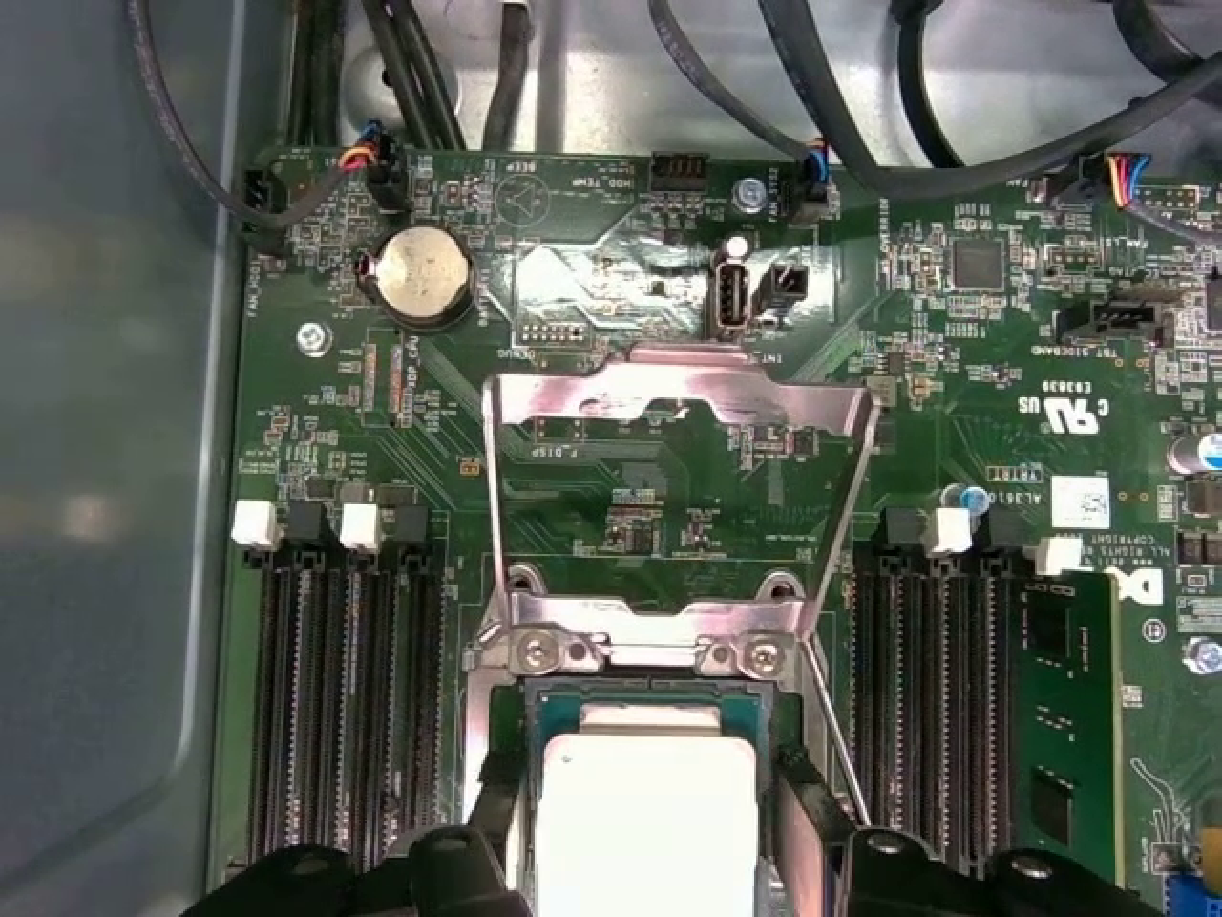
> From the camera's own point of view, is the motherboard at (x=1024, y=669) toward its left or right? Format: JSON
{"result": "right"}
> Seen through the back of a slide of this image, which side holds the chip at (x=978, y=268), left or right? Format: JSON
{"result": "left"}
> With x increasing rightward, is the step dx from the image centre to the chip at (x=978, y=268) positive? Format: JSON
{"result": "yes"}
